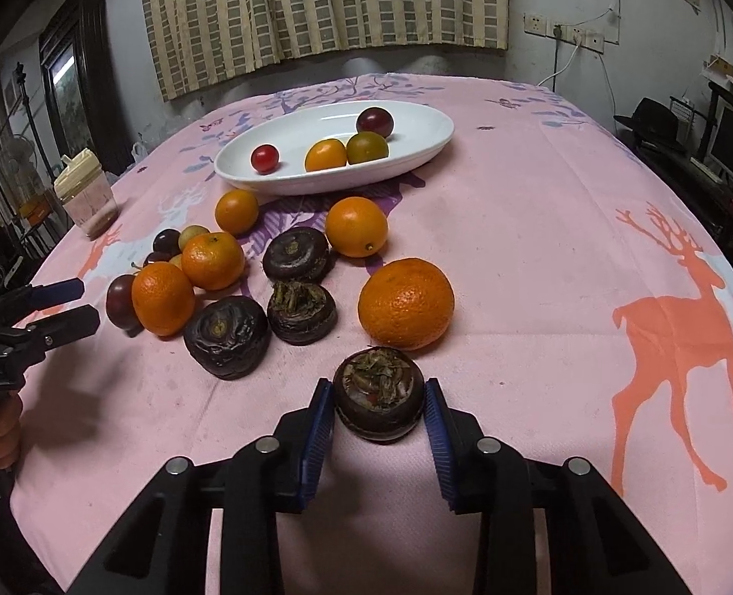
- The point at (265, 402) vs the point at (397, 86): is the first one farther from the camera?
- no
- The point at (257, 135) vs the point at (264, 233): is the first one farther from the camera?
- yes
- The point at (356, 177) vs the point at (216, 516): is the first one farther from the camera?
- yes
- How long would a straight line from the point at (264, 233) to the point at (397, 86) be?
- 509 millimetres
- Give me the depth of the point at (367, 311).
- 135 millimetres
